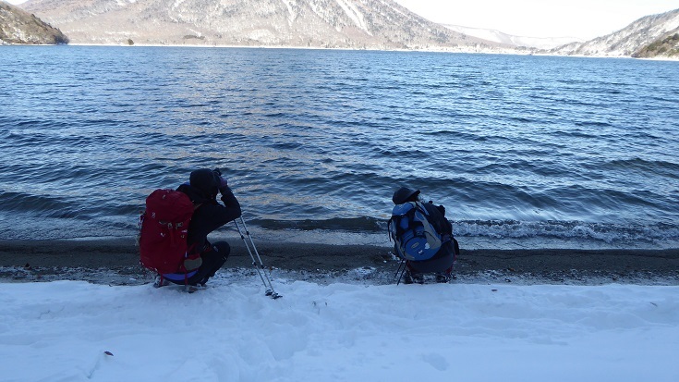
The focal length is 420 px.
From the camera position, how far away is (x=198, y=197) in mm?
5598

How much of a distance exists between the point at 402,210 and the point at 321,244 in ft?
12.1

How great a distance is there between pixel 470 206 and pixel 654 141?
51.9 feet

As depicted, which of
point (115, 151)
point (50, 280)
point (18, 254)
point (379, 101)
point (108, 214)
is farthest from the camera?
point (379, 101)

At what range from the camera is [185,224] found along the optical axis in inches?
217

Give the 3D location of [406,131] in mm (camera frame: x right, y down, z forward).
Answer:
(3793, -3372, 24125)

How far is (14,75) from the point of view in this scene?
153ft

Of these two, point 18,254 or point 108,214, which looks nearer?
point 18,254

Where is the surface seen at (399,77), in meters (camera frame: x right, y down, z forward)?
(9.11, -17.24, 64.19)

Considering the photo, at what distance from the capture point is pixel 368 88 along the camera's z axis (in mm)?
46156

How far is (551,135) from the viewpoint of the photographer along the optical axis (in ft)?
77.3

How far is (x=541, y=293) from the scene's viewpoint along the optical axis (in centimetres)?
654

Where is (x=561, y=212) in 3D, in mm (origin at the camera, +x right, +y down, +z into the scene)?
(6466, 620, 12336)

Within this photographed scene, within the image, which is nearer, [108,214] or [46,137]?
[108,214]

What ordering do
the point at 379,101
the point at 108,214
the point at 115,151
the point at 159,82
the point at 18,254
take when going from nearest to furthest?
the point at 18,254, the point at 108,214, the point at 115,151, the point at 379,101, the point at 159,82

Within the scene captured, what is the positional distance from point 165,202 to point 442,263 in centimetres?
414

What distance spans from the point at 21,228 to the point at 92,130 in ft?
42.9

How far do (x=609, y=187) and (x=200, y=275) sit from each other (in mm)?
14019

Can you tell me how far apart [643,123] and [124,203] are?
30173 mm

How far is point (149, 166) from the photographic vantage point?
1616cm

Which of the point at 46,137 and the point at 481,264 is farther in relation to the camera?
the point at 46,137

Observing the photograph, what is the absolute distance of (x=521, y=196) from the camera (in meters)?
13.5

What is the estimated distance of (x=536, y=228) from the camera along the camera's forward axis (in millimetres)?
10750
